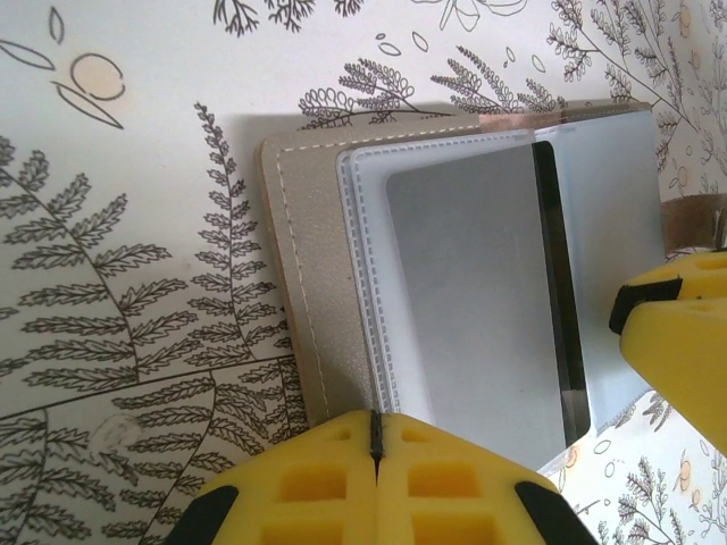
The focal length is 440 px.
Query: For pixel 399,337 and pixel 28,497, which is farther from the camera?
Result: pixel 399,337
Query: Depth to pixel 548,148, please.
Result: 12.2 centimeters
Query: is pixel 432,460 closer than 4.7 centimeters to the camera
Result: no
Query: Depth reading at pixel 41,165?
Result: 6.7 centimeters
